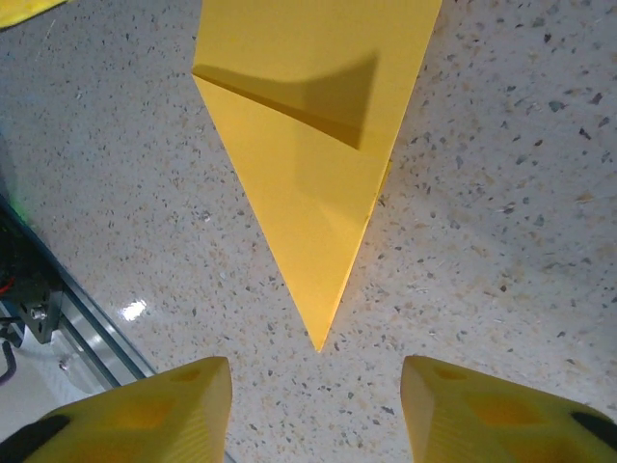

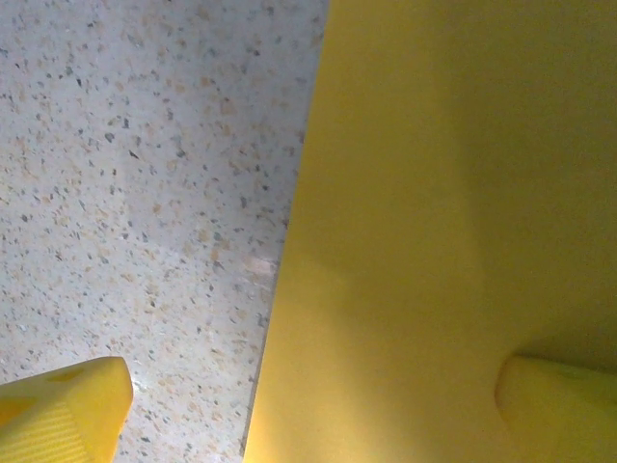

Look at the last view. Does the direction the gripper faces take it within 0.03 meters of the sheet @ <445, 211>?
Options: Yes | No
No

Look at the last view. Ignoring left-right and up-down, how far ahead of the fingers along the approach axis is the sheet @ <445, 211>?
0.012 meters

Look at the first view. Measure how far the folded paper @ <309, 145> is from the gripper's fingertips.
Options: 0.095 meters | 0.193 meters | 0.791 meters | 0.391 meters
0.095 meters

